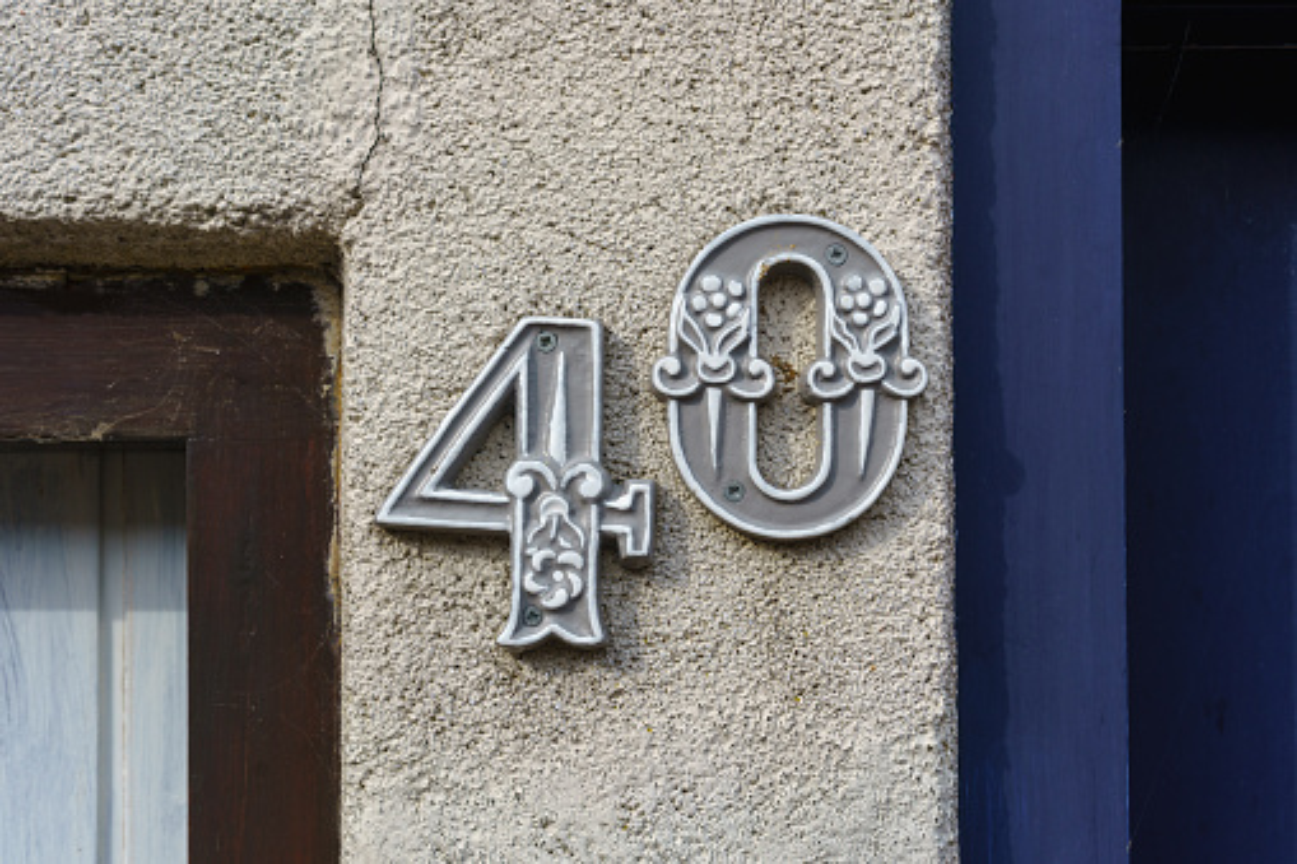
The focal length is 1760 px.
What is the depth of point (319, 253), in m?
0.57
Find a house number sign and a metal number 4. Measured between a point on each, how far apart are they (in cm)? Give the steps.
House number sign: at (699, 421), depth ≈ 54.9 cm
Metal number 4: at (536, 482), depth ≈ 53.7 cm
Gap in the image plane ≈ 5.4 cm
Depth gap = 54.9 - 53.7 = 1.2 cm
Distance = sqrt(gap in the image plane^2 + depth gap^2) = sqrt(5.4^2 + 1.2^2) = 5.5 cm
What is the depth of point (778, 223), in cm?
55.4
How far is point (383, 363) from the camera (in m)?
0.54
